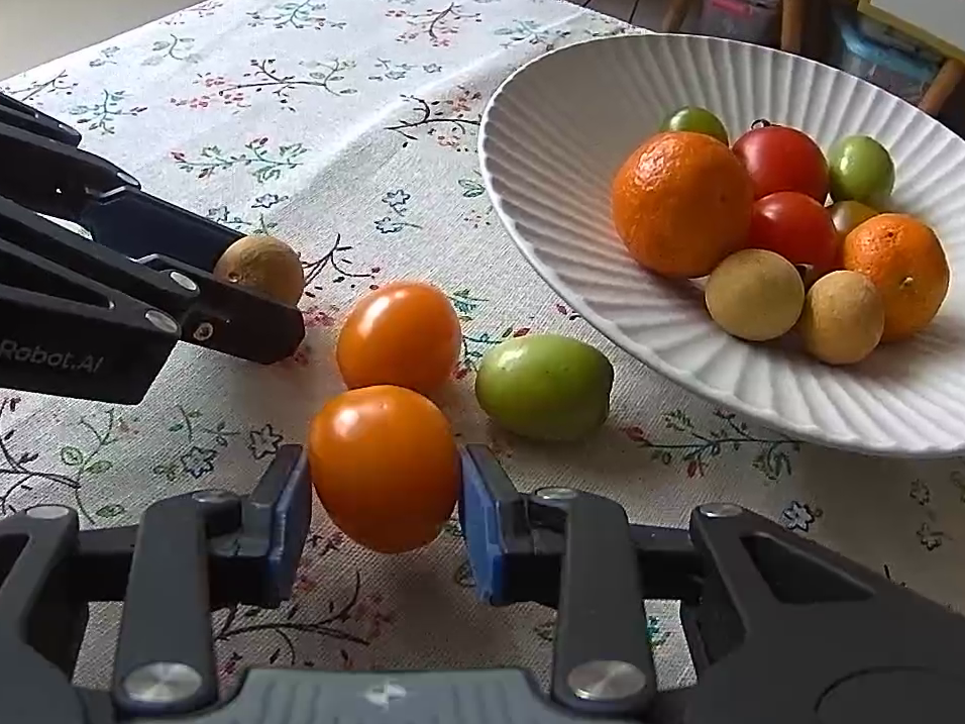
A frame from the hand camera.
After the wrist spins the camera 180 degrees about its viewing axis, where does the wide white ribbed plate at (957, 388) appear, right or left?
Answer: left
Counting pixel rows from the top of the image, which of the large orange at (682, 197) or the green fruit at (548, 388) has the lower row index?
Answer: the large orange
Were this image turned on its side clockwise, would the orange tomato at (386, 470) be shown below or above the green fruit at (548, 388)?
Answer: above
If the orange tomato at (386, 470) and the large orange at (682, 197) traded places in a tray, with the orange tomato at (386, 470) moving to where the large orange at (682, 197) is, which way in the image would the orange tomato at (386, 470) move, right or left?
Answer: right
